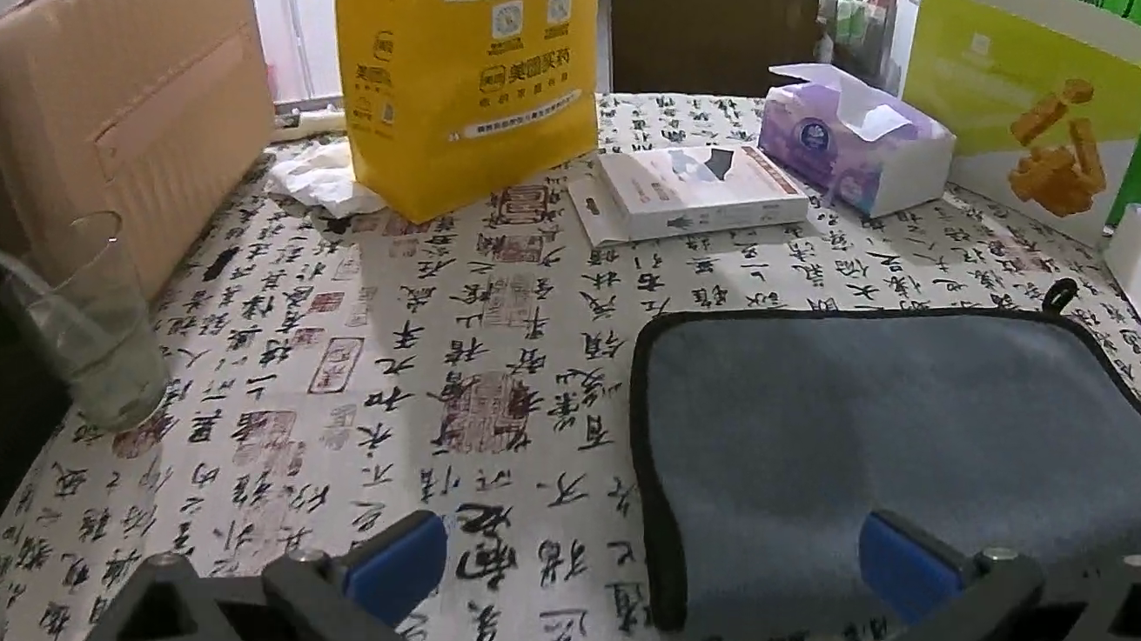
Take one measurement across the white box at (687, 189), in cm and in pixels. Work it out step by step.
Actual span ≈ 15.9 cm
Edge pixels: (575, 203), (789, 177)
Span in the image = √((789 - 575)² + (203 - 177)²) = 216 px
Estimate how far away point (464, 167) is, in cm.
43.2
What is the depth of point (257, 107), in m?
0.49
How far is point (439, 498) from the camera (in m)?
0.28
